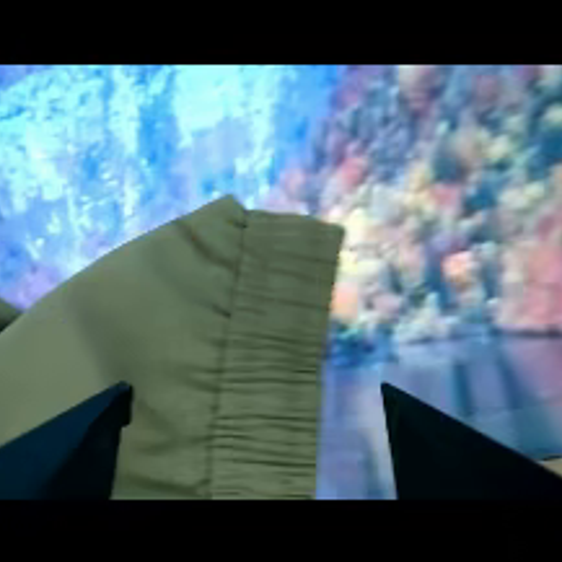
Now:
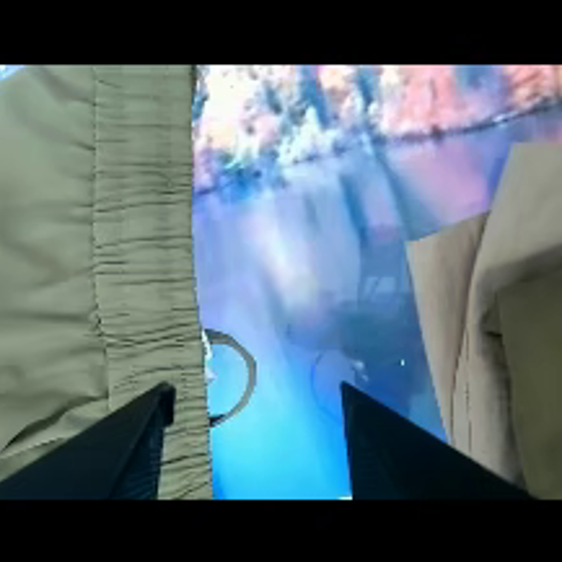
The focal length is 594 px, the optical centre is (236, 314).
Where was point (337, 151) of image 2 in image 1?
[453, 337]
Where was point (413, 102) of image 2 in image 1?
[532, 302]
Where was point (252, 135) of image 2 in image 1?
[370, 311]
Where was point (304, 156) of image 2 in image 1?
[419, 337]
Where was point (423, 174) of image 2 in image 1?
[539, 373]
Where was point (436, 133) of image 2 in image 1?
[553, 333]
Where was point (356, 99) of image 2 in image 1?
[477, 291]
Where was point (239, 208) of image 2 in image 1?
[349, 379]
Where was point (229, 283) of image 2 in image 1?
[330, 454]
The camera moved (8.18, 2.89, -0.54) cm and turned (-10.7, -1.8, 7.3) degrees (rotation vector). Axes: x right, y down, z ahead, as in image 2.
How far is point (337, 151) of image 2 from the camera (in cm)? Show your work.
Same point in image 1: (453, 337)
Lens distortion: small
With the camera's turn undone = (453, 337) rotated by (10.7, 1.8, -7.3) degrees = (472, 195)
Disparity in x = 472 - 337 = 135 px
Pixels from centre = 472 - 236 = 236 px
Depth = (focal length · move right - pixels from centre · move ahead) / disparity = (594 · 8.18 - 236 · (-0.54)) / 135 = (4858.92 - (-127.44)) / 135 = 4986.36 / 135 = 36.9 cm
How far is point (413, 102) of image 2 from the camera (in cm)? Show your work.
Same point in image 1: (532, 302)
Lens distortion: small
With the camera's turn undone = (532, 302) rotated by (10.7, 1.8, -7.3) degrees = (553, 147)
Disparity in x = 553 - 413 = 140 px
Pixels from centre = 553 - 236 = 317 px
Depth = (focal length · move right - pixels from centre · move ahead) / disparity = (594 · 8.18 - 317 · (-0.54)) / 140 = (4858.92 - (-171.18)) / 140 = 5030.1 / 140 = 35.9 cm
